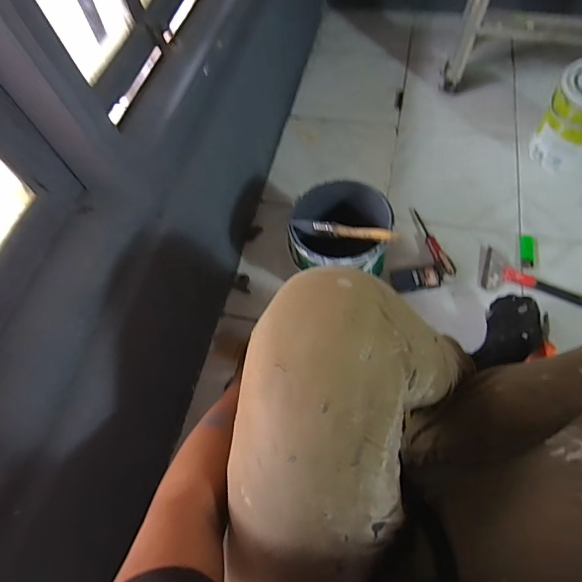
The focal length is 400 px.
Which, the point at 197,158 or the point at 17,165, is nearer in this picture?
the point at 17,165

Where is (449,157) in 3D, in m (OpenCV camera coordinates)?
(0.420, -0.356, 1.032)

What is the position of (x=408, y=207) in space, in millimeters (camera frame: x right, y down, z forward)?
(277, -197, 926)

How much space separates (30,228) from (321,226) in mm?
410

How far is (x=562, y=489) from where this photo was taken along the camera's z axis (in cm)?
45.7

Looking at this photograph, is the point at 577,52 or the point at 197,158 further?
the point at 577,52

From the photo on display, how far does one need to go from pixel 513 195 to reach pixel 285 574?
2.988ft

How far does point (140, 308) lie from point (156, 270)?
0.222 feet

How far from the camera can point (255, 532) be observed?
375 mm

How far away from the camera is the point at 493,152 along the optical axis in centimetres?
100.5

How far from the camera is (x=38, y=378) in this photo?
0.49 meters

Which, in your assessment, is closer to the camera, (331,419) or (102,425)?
(331,419)

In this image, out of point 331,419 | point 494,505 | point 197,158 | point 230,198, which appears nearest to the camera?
point 331,419

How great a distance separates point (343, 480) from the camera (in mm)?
358

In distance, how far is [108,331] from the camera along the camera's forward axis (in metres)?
0.55

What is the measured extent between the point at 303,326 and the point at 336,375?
46mm

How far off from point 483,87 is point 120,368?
1.16 metres

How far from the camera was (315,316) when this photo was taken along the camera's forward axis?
1.034ft

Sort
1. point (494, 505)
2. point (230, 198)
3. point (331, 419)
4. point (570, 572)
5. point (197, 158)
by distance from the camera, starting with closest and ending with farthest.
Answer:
point (331, 419), point (570, 572), point (494, 505), point (197, 158), point (230, 198)

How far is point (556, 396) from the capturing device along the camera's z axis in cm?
48.5

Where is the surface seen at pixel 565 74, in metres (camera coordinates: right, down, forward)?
(0.603, -0.475, 0.829)

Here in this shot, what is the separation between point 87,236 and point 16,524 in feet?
1.11

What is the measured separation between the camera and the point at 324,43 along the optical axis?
1234 millimetres
